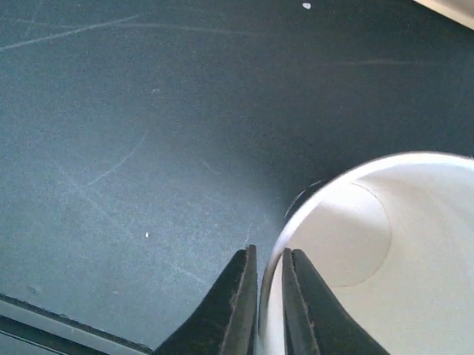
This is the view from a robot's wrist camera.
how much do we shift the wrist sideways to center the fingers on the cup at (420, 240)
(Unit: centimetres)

7.0 to the right

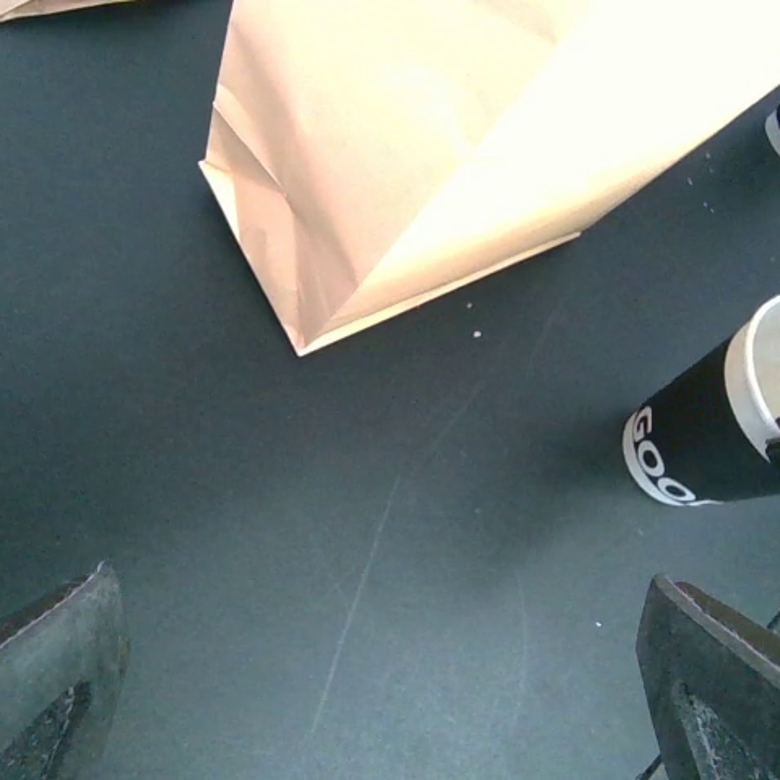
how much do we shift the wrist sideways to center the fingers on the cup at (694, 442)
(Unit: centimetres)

14.6 to the right

